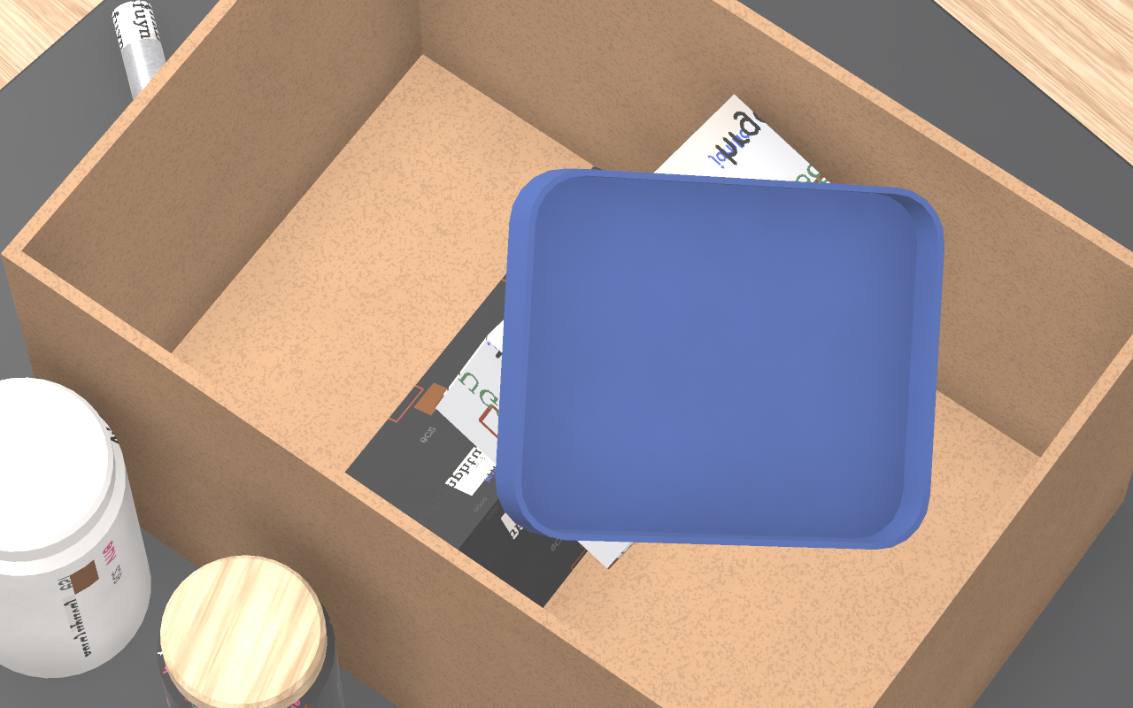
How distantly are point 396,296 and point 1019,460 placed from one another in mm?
282

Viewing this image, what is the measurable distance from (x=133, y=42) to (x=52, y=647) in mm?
299

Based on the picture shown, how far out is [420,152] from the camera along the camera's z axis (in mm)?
2024

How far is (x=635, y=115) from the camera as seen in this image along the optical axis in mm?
1947

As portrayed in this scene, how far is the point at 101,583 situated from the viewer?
1.851m

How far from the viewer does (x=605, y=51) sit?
1.915 meters

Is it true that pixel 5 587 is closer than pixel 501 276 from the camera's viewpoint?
Yes

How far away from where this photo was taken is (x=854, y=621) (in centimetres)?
193.2

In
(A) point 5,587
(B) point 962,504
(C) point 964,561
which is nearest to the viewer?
(C) point 964,561

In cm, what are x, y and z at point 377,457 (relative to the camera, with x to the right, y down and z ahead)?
(-7.9, 4.3, 189.3)

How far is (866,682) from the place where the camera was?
1921mm

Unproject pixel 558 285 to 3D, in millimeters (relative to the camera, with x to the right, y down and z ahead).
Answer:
(-3, -26, 1737)

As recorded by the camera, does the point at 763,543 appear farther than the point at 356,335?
No

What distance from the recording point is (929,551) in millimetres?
1945

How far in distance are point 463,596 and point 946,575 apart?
28.8cm

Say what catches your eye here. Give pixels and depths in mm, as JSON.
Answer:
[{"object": "jar", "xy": [248, 640], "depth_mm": 1790}]

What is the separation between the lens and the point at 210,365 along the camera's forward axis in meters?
1.982

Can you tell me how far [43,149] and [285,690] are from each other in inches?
14.00
